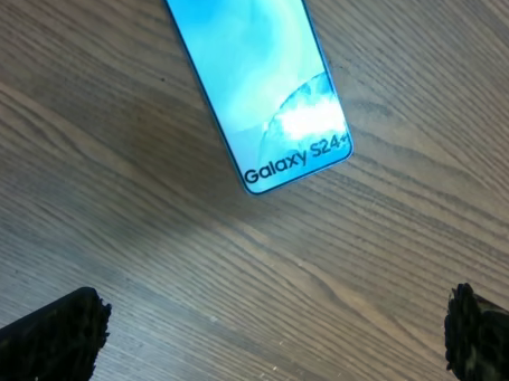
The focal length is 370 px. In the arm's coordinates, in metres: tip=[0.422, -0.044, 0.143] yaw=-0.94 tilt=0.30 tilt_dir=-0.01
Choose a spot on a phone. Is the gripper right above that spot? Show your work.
Phone: at (241, 17)
Going straight down, the gripper lands at: (238, 183)
Offset right in the picture ≈ 0.002 m
Offset up in the picture ≈ 0.100 m
Picture right, in the arm's axes = (cos(yaw), sin(yaw)) = (cos(-0.94), sin(-0.94)) = (0.590, -0.808)
Picture up, in the arm's axes = (-sin(yaw), cos(yaw)) = (0.808, 0.590)
Move = offset right × picture right + offset up × picture up = 0.002 × (0.590, -0.808) + 0.100 × (0.808, 0.590) = (0.082, 0.057) m
New position = tip + move = (0.422, -0.044) + (0.082, 0.057) = (0.504, 0.013) m
Length of the move = √(0.082² + 0.057²) = 0.100 m
Lined up (within 0.02 m)? 0.100 ≥ 0.02, so no
